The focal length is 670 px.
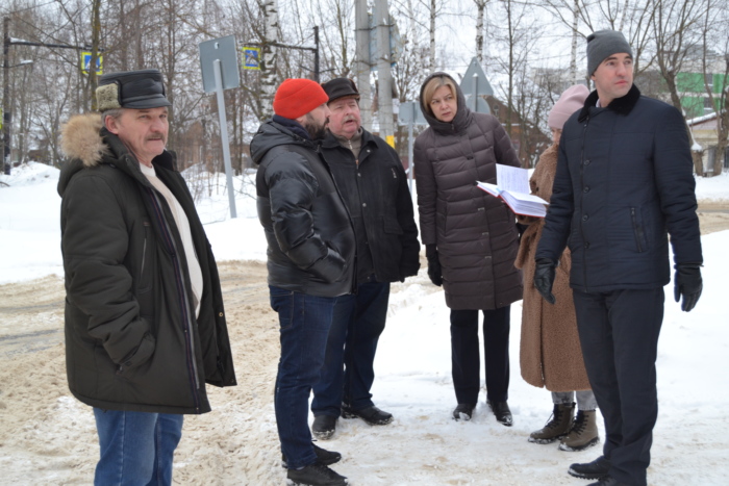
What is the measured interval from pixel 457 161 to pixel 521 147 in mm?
36468

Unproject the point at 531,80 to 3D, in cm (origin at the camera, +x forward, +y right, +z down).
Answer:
(3828, 954, -927)

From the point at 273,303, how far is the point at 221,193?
1017 inches

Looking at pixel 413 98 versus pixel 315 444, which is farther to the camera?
pixel 413 98

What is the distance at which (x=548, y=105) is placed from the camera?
1459 inches

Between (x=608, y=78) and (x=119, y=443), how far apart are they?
256 cm

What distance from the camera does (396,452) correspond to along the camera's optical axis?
3781mm

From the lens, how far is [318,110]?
11.4 ft

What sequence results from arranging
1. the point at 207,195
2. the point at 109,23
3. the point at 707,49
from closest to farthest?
1. the point at 109,23
2. the point at 207,195
3. the point at 707,49

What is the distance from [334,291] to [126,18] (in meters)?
14.2

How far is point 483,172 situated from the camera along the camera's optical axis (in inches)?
162

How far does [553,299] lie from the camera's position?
11.2 feet

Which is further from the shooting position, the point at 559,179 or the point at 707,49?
the point at 707,49

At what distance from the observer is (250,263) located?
33.9ft

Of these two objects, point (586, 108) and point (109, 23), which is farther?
point (109, 23)

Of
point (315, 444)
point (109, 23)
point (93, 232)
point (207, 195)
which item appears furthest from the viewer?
point (207, 195)

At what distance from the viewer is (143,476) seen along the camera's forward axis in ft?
8.17

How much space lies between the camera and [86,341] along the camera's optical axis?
239 cm

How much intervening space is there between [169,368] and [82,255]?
525mm

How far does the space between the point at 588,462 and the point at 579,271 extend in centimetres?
107

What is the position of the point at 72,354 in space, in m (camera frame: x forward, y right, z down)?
(2.43, -1.06, 0.40)

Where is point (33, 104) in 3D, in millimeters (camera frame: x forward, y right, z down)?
(43781, -21583, -9041)

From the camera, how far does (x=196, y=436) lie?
13.4 ft
